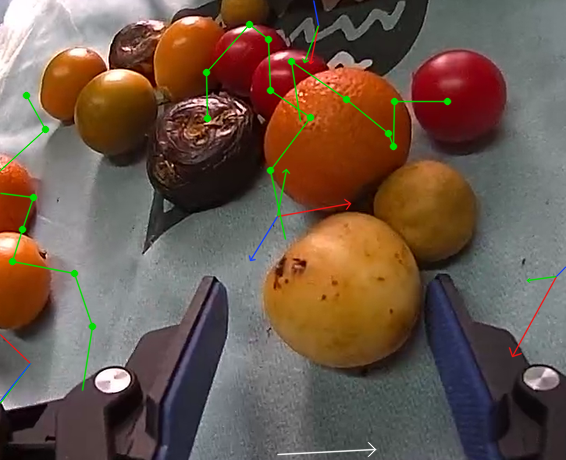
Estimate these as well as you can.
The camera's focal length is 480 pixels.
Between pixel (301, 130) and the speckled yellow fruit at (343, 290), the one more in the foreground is the speckled yellow fruit at (343, 290).
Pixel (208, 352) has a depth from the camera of 11 centimetres.
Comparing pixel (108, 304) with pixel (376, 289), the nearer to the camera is pixel (376, 289).
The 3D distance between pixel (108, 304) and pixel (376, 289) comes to 11 centimetres.
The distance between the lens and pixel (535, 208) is 13 centimetres.
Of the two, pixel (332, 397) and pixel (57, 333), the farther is pixel (57, 333).
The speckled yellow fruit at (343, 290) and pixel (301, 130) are 5 centimetres apart.
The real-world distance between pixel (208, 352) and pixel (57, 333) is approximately 10 centimetres.
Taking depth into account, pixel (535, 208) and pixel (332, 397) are 8 centimetres apart.
